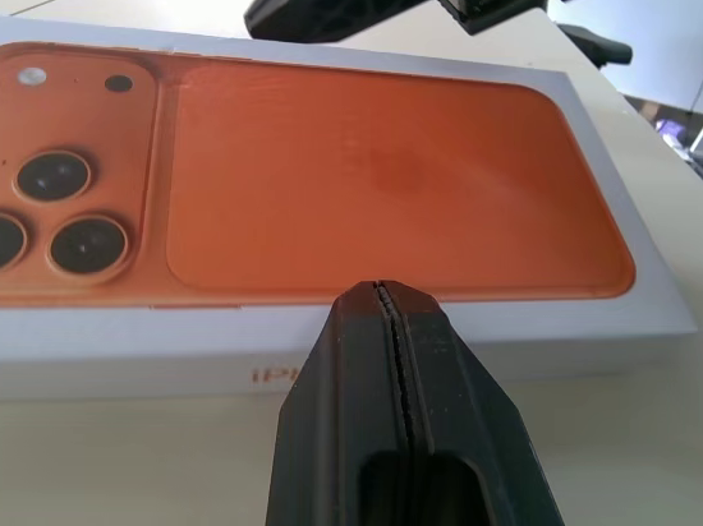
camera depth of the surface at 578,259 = 4.8 inches
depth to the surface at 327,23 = 6.2 inches
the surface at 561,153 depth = 5.7 inches
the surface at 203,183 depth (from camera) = 4.4 inches
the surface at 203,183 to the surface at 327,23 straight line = 3.1 inches
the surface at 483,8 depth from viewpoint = 6.7 inches
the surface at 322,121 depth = 5.1 inches
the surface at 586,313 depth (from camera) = 4.5 inches
